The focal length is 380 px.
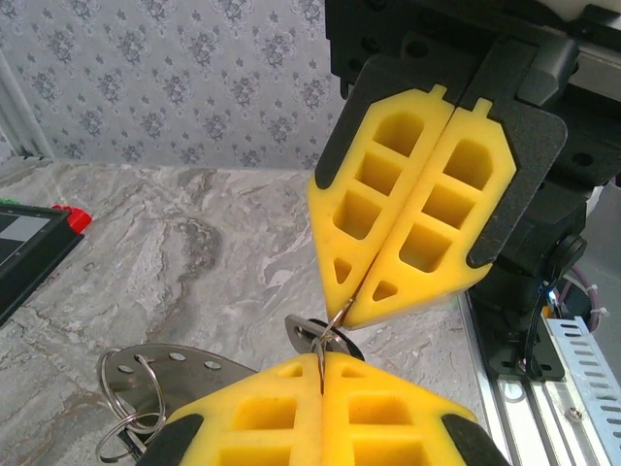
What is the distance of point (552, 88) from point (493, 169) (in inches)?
0.92

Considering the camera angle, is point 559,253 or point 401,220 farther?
point 559,253

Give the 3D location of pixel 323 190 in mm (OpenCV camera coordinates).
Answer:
(2, -11, 100)

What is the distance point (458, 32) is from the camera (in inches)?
3.90

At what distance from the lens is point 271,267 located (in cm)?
46.0

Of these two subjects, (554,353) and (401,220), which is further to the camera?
(554,353)

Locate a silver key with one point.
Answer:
(310,335)

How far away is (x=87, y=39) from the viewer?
23.37 inches

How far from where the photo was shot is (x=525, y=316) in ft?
1.27

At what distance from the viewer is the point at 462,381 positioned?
0.35 metres

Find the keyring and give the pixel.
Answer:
(335, 325)

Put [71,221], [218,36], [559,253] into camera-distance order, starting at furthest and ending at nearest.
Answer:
[218,36] > [71,221] > [559,253]

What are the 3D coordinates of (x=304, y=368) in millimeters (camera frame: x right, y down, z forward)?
(-2, 29, 81)

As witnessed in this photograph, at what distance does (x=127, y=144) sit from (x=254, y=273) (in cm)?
43.7

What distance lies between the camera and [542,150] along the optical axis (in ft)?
0.29

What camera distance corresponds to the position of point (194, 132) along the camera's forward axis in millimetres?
682

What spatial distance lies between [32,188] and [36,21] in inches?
10.16

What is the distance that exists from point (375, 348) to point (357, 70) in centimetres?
30.0

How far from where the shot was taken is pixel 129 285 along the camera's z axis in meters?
0.44
